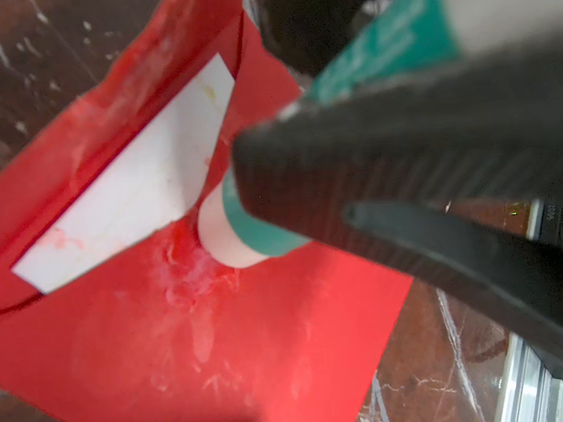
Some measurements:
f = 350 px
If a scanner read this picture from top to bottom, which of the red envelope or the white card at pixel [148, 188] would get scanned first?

The white card.

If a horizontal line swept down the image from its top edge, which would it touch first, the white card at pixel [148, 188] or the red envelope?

The white card.

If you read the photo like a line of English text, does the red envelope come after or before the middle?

Before.

